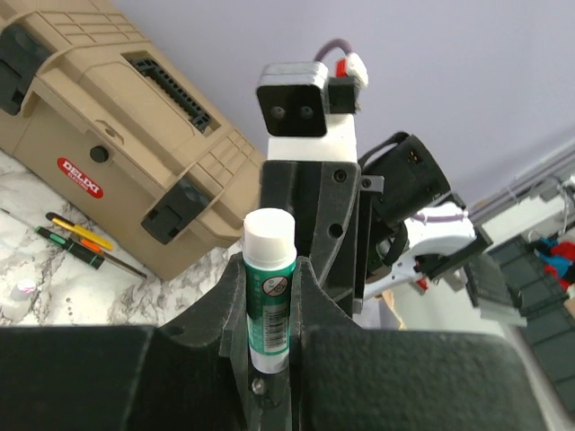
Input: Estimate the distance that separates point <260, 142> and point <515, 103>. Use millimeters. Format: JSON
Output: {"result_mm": 517}
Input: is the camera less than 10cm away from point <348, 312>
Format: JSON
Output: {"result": false}
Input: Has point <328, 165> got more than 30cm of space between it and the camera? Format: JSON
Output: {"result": false}
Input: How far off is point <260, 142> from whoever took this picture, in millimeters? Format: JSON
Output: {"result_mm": 760}
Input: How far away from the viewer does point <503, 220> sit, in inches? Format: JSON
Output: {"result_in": 109.7}
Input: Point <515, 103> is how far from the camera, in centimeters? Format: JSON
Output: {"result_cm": 68.8}
